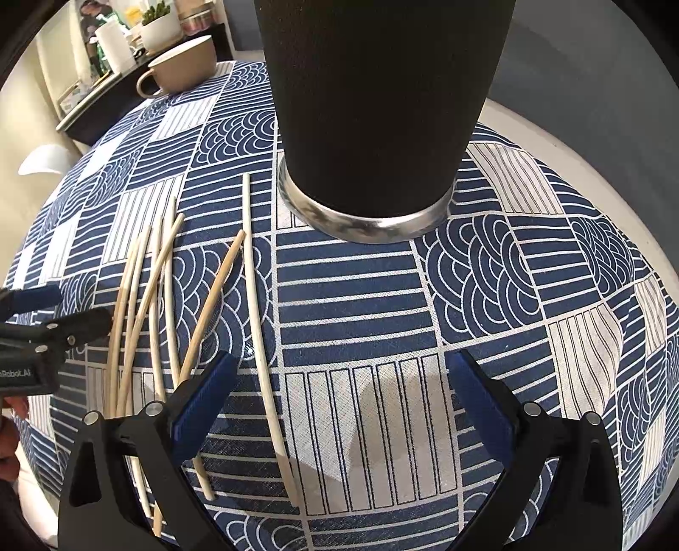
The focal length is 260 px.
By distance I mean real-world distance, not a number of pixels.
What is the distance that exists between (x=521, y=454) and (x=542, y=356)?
9.0 cm

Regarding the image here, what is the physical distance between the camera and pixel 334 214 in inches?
5.33

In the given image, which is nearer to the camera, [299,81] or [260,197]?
[299,81]

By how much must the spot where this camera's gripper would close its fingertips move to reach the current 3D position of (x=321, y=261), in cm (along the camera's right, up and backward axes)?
(-1.0, 4.7, -0.5)

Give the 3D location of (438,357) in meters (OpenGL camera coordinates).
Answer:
(0.047, -0.036, -0.113)

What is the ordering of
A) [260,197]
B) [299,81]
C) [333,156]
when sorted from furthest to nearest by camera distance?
[260,197], [333,156], [299,81]

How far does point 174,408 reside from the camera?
0.212 feet

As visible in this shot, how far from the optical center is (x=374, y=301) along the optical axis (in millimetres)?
126

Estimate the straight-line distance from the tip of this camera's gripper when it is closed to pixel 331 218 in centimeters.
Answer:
7.1

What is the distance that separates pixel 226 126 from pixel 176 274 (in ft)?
0.49

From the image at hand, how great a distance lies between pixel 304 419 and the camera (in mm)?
104

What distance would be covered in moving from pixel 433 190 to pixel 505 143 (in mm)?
145

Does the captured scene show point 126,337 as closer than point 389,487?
No

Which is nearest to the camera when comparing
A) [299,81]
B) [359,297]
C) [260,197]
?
[299,81]

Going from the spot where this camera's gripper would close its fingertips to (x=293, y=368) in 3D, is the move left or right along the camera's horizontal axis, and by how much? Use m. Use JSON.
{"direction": "left", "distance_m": 0.022}

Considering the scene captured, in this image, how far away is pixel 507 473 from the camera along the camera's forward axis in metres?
0.04

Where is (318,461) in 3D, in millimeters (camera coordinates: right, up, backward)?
(-9, -80, -96)

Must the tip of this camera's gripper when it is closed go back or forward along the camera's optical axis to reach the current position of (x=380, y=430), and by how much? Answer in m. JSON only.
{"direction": "back", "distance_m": 0.028}

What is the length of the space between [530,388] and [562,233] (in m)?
0.12

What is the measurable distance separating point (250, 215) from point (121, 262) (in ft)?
0.35

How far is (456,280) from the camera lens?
5.06 inches

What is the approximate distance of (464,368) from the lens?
3.63 inches

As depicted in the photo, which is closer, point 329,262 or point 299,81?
point 299,81

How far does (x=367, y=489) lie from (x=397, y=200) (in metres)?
0.14

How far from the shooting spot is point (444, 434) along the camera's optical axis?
98 millimetres

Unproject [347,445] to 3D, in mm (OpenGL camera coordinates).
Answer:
(4, -72, -99)

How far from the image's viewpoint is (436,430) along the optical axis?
0.10 metres
